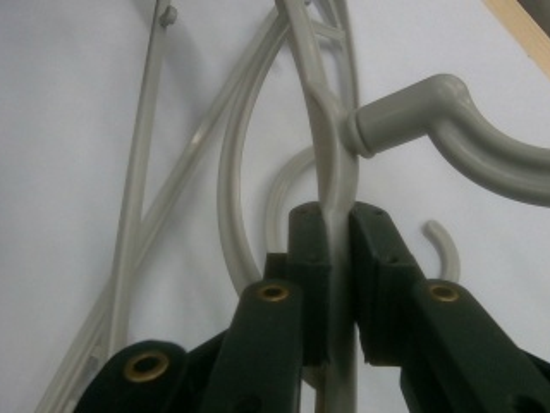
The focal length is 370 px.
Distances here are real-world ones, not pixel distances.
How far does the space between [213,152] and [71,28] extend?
0.13m

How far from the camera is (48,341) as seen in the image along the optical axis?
18.3cm

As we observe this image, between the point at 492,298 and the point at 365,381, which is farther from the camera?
the point at 492,298

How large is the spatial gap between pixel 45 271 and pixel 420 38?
338 millimetres

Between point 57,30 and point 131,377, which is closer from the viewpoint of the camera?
point 131,377

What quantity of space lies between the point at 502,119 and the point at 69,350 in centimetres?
35.2

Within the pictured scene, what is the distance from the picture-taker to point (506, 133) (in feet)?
1.00

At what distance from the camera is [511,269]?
0.25 metres

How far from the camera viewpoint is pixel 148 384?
0.05 metres

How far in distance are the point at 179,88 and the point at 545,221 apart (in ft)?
0.95

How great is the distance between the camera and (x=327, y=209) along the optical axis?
3.39 inches

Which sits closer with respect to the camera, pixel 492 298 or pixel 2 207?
pixel 2 207

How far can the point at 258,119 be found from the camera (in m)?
0.26

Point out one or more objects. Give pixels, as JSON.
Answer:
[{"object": "grey hanger", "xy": [327, 129]}]

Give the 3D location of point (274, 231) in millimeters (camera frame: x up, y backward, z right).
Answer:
(-15, -223, 0)

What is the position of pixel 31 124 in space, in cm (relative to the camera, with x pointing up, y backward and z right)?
(4.8, -22.6, -14.1)

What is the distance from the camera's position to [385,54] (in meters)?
0.31

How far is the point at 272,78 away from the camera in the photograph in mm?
277
